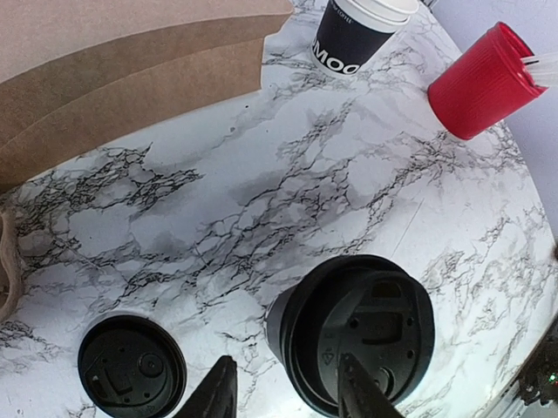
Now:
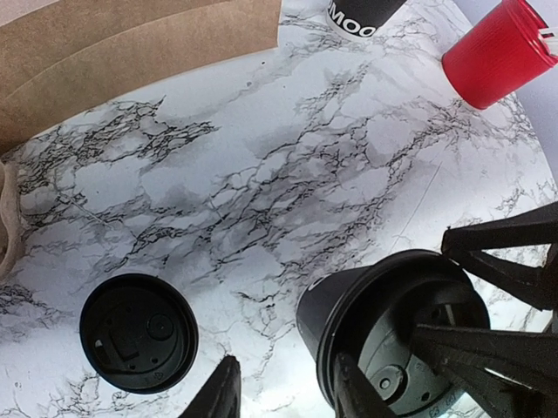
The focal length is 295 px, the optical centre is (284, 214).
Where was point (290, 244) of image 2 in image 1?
[271, 287]
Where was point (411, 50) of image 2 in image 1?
[396, 84]
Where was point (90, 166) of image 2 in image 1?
[82, 212]
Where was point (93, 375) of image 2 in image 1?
[91, 405]
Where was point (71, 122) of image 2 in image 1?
[64, 167]
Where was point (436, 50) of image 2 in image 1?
[422, 80]
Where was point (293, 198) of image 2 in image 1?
[274, 244]
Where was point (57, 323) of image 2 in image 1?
[57, 357]
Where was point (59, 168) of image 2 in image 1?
[54, 213]
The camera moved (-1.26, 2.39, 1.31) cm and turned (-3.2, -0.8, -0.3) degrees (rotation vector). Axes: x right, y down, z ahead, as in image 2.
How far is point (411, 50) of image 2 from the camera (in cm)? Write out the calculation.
Match in image 1: (396, 84)
Lens distortion: too large to triangulate
Estimated depth ≈ 33.4 cm
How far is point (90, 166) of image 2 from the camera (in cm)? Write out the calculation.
Match in image 1: (82, 212)
Lens distortion: too large to triangulate
Estimated depth ≈ 19.9 cm
